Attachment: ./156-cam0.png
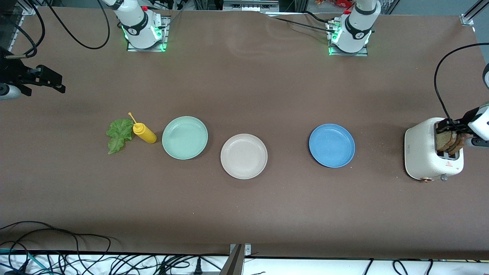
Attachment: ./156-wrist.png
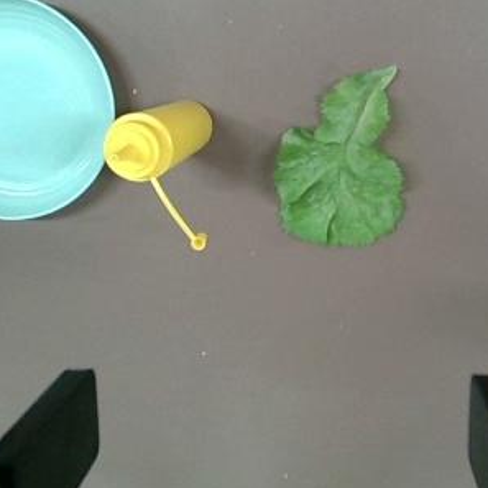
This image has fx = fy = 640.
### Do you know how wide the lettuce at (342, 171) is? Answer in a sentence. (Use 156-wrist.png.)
The true width of the lettuce at (342, 171) is 97 mm.

